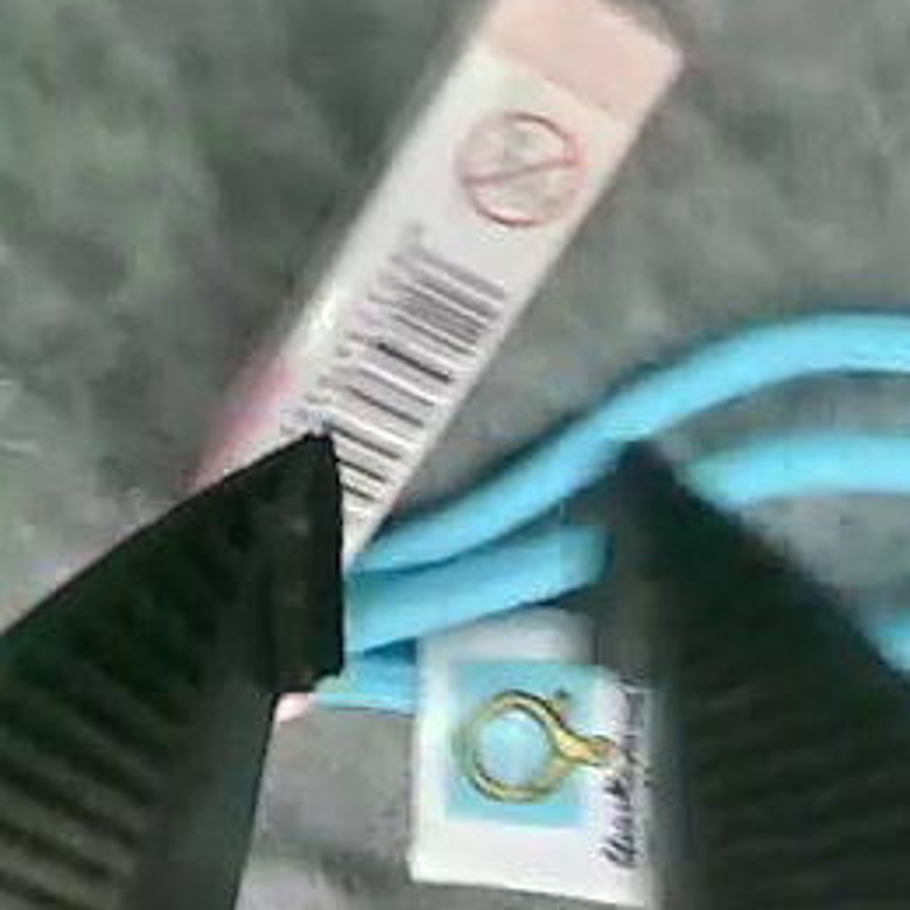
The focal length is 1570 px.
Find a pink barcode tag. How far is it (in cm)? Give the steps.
Location: (432, 264)
Edge pixels: (358, 207), (522, 308)
Size in pixels = √((522 - 358)² + (308 - 207)²) = 193 px
Actual size ≈ 1.9 cm
Distance = focal length × actual size / size in pixels = 1570 × 1.9 / 193 = 15.5 cm
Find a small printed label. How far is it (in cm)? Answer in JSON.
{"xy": [537, 754], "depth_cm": 16.6}
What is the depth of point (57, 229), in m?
0.153
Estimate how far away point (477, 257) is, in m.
0.149
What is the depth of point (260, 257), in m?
0.154
